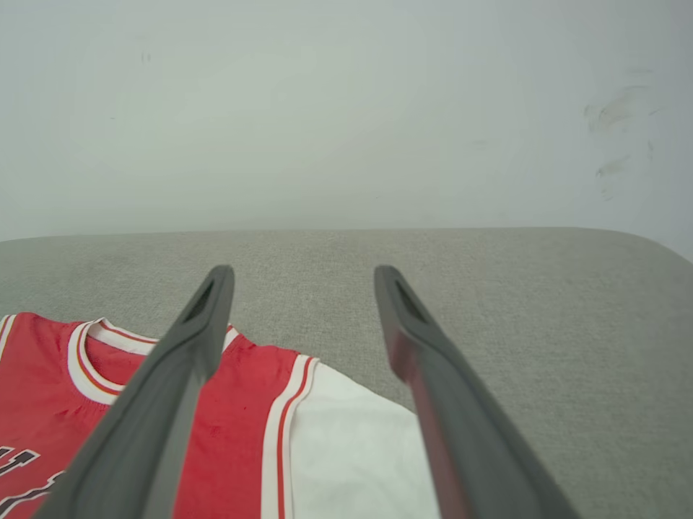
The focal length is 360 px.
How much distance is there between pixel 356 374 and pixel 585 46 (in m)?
0.569

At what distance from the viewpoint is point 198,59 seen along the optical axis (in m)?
0.547

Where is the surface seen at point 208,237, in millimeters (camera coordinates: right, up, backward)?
(-201, 33, -492)

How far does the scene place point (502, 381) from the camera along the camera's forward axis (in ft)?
0.880

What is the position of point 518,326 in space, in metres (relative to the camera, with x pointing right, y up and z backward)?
(0.145, -0.057, -0.317)

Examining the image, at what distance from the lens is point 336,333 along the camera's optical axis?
308 millimetres

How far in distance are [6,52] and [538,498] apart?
0.926m

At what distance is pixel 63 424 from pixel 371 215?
54.9cm

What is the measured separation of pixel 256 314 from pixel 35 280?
1.066ft

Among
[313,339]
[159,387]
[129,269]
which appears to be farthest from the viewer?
[129,269]

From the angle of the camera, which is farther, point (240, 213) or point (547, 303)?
point (240, 213)

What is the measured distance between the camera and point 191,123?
599 mm

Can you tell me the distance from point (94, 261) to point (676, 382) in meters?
0.608

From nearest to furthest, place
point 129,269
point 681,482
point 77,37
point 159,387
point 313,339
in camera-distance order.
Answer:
point 159,387 → point 681,482 → point 313,339 → point 129,269 → point 77,37

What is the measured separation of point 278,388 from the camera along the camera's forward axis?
0.252 m

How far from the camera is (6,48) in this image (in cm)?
54.4

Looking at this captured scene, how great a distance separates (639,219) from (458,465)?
2.486 feet

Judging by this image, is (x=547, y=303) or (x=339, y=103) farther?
(x=339, y=103)

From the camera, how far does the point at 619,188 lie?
24.39 inches

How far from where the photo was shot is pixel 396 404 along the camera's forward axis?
24.3 cm

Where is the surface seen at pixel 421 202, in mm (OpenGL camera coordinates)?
(132, 104, -652)

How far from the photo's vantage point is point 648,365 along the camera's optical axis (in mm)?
281

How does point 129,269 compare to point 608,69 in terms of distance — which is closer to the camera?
point 129,269
